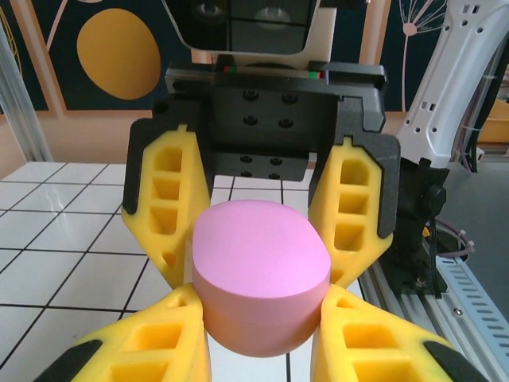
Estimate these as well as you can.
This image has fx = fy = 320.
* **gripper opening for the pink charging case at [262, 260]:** 0.035 metres.
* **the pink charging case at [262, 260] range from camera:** 0.081 metres.
